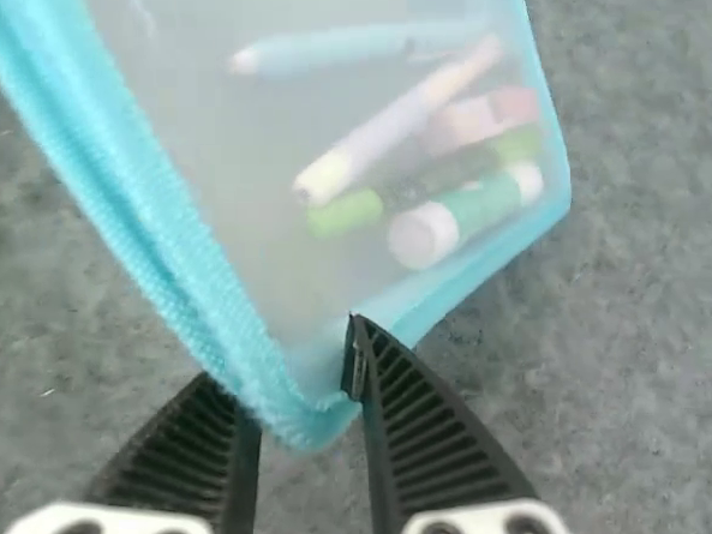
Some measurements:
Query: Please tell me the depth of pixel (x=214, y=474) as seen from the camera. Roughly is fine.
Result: Maybe 0.09m.
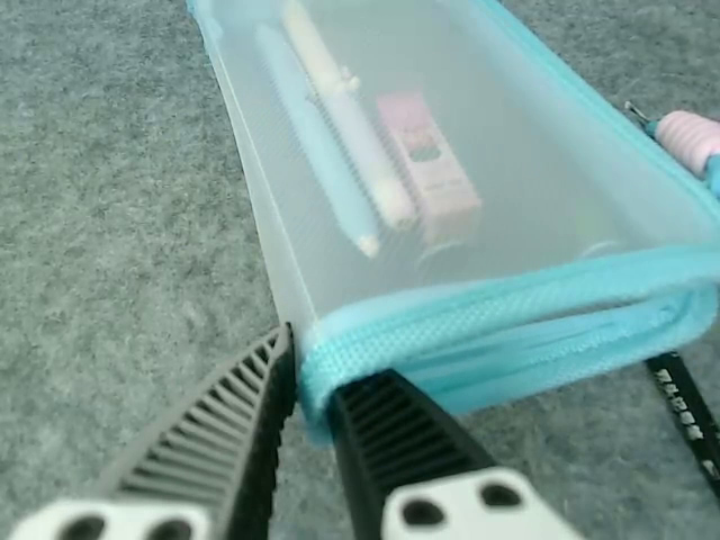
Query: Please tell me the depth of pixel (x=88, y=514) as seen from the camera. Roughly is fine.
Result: Maybe 0.07m.
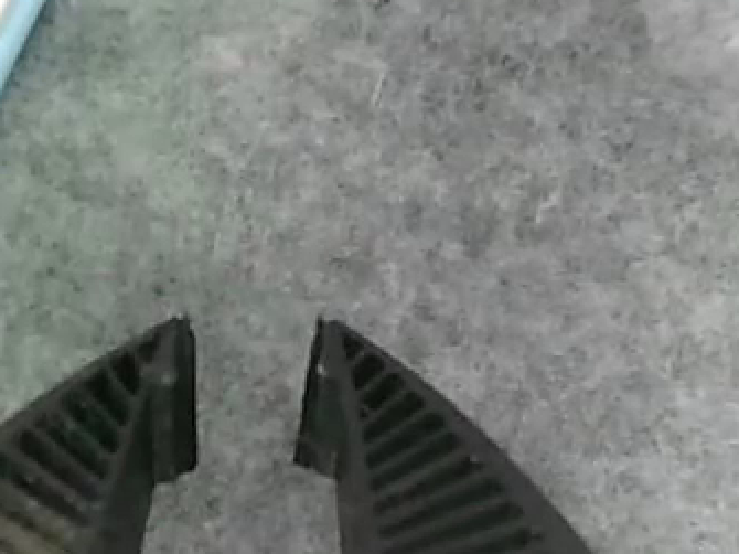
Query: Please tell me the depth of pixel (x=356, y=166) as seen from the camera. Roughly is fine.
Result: Maybe 0.14m.
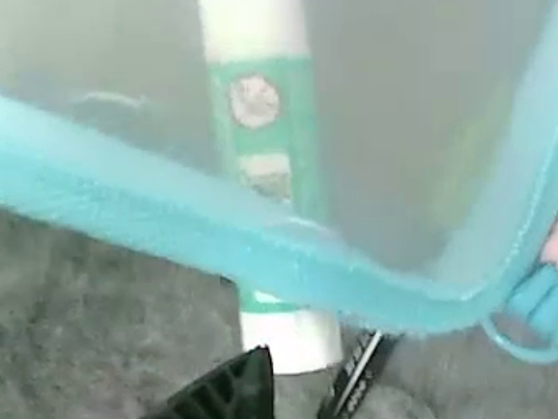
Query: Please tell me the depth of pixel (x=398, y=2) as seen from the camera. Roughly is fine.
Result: Maybe 0.19m.
